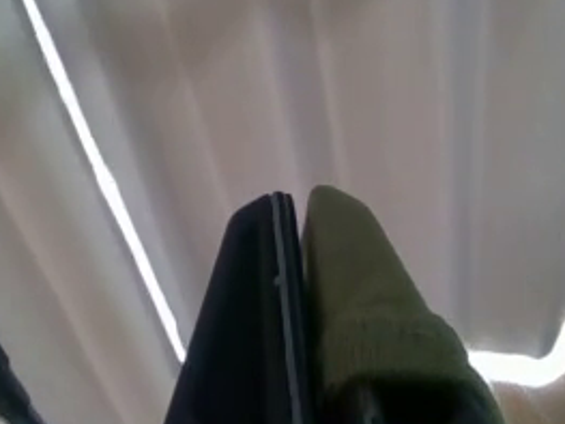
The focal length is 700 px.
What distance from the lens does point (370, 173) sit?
856 millimetres

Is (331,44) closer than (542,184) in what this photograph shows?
Yes

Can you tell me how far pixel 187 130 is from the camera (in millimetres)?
748

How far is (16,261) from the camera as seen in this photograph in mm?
789

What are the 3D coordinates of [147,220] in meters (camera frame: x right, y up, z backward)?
(-0.154, -0.010, -0.775)

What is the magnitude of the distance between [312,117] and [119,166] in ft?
0.714

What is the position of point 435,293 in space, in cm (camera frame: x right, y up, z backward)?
(21.5, -11.8, -100.7)

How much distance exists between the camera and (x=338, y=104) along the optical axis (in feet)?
2.591

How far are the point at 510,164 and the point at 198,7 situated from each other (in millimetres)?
471

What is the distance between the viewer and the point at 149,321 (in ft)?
2.844

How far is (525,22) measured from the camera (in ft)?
2.599

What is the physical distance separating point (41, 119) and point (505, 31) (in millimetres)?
506

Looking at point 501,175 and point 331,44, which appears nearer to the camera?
point 331,44

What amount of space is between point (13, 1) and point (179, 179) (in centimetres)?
26.0

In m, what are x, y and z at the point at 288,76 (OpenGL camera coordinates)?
(0.004, 0.138, -0.726)

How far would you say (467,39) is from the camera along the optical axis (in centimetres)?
77.2

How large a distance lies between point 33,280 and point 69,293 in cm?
4.6

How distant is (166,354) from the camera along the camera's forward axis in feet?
2.970

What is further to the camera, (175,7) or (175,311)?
(175,311)

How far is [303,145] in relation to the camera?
0.786 m

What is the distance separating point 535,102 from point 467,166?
0.109 meters
